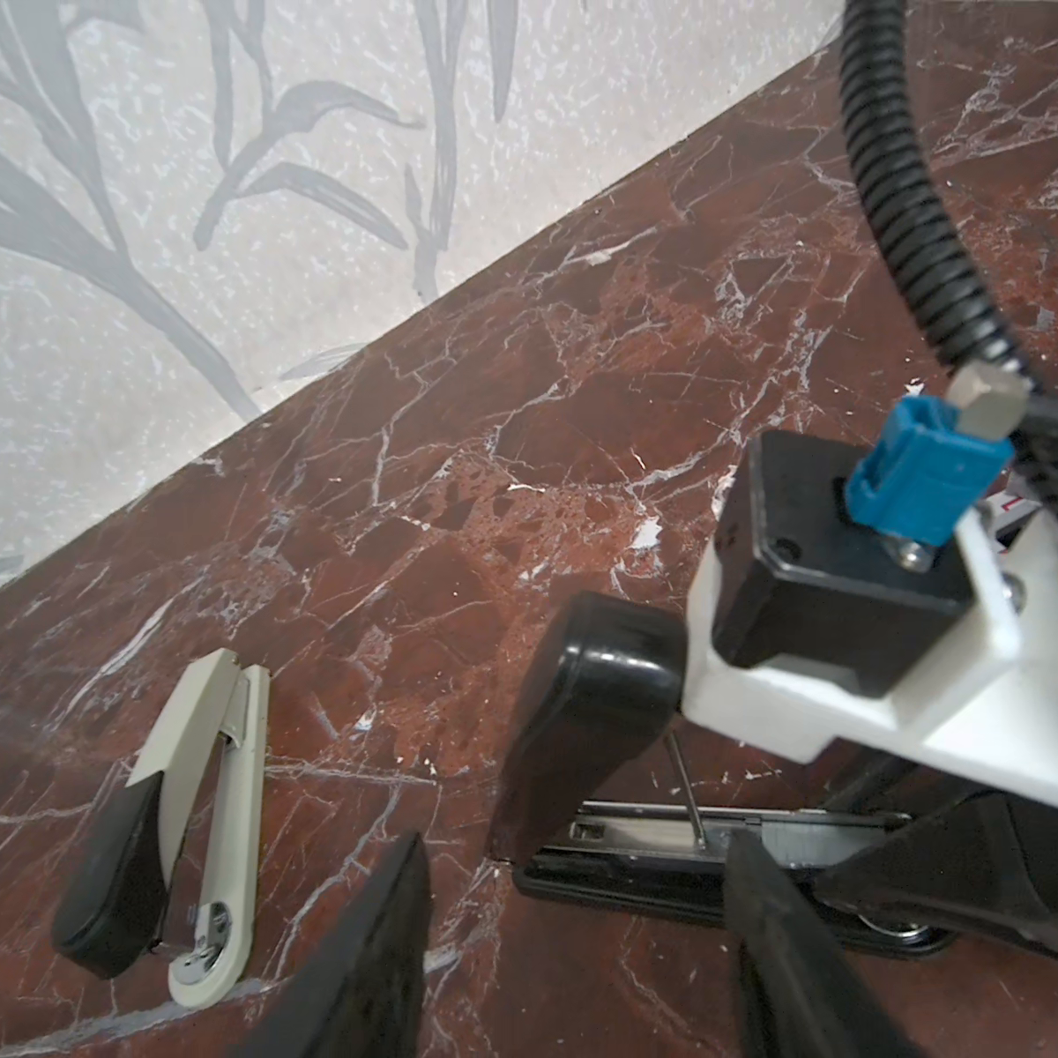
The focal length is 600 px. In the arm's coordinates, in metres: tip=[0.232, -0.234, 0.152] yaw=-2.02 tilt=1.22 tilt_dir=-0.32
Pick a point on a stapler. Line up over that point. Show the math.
Stapler: at (583, 715)
Where the gripper would land: (704, 987)
Gap right in the image: about 0.000 m
Gap up in the image: about 0.027 m
Image right, in the arm's axes = (cos(yaw), sin(yaw)) = (cos(-2.02), sin(-2.02)) = (-0.434, -0.901)
Image up, in the arm's axes = (-sin(yaw), cos(yaw)) = (0.901, -0.434)
Move = gap right * image right + gap up * image up = 0.000 * (-0.434, -0.901) + 0.027 * (0.901, -0.434) = (0.024, -0.012) m
Goal = tip + move = (0.232, -0.234) + (0.024, -0.012) = (0.256, -0.246) m
Length of the move = sqrt(0.024^2 + (-0.012)^2) = 0.027 m
Lined up before the move (within 0.02 m)? 0.027 >= 0.02, so no
